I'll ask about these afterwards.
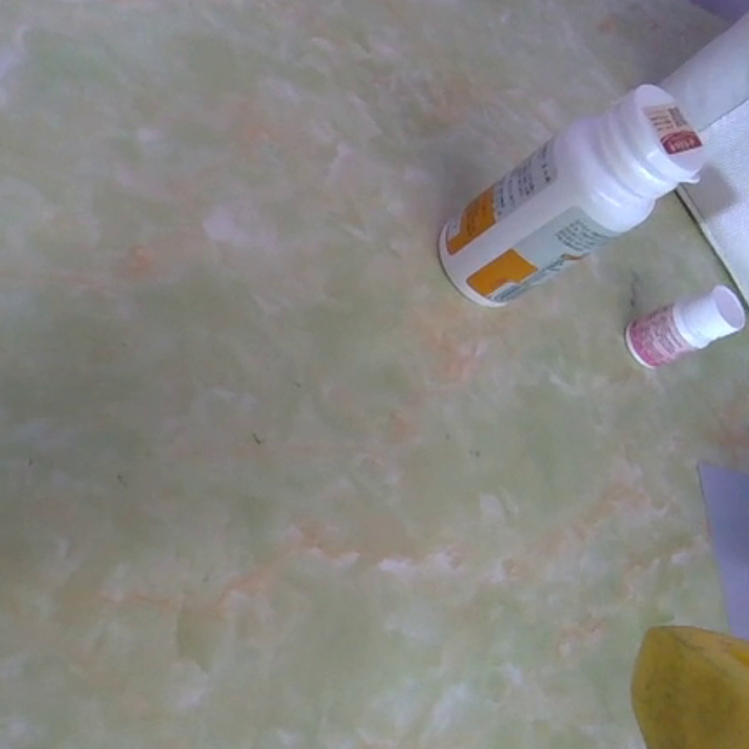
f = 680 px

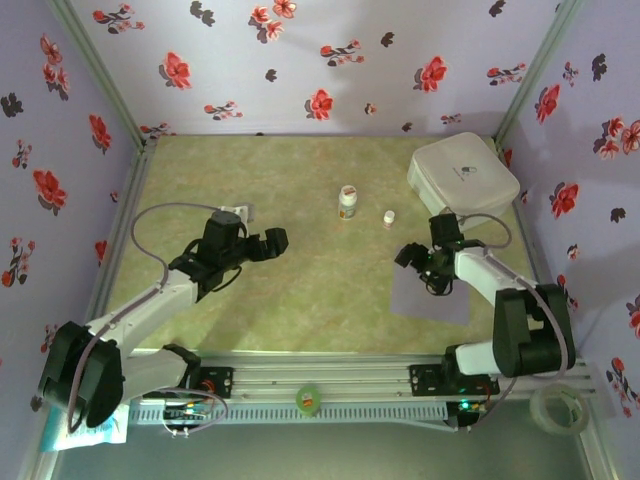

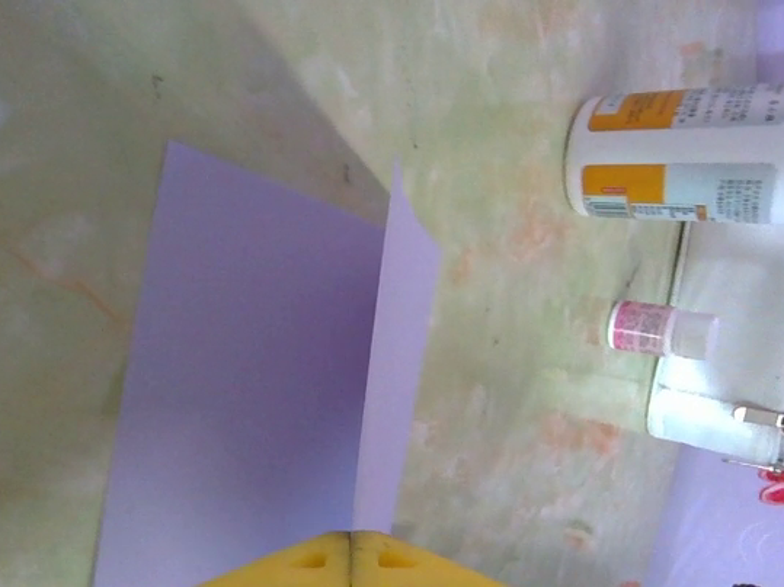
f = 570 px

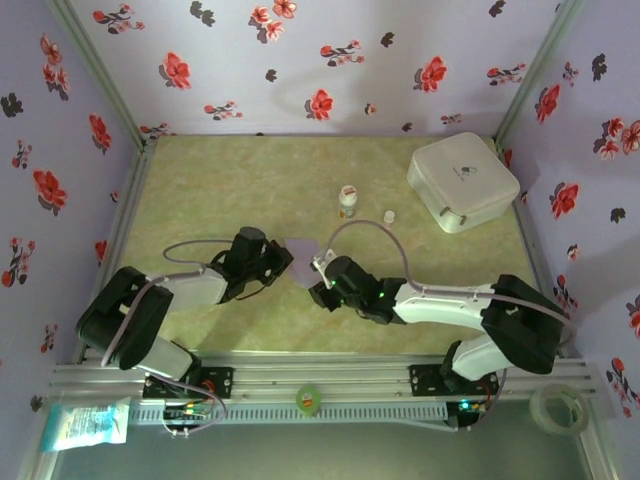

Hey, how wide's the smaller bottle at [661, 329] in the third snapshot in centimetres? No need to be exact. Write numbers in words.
three centimetres
